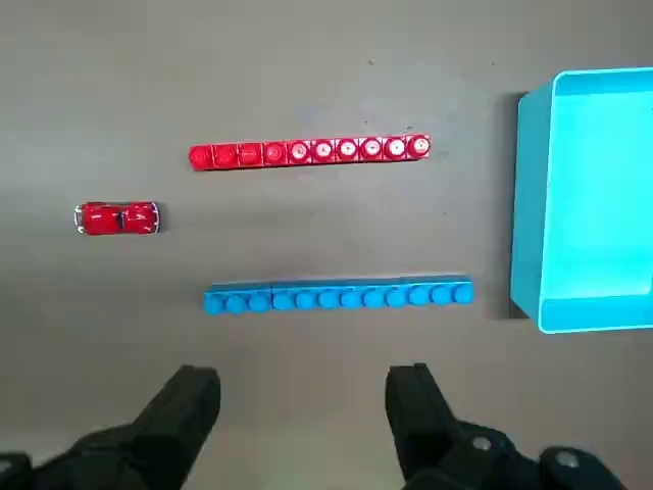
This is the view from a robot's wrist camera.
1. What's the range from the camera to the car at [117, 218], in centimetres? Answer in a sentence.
Measured from the camera, the car at [117, 218] is 52.8 cm away.
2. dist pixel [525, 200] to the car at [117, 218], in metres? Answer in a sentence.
The straight-line distance between pixel [525, 200] and the car at [117, 218] is 0.552 m.
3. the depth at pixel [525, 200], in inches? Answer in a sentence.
Pixel [525, 200] lies at roughly 21.0 in from the camera.
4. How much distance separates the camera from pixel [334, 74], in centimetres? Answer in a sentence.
Pixel [334, 74] appears at a camera distance of 53.5 cm.
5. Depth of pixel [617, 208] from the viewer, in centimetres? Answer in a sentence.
In this image, the depth of pixel [617, 208] is roughly 57.4 cm.
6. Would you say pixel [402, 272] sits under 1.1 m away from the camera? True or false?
true
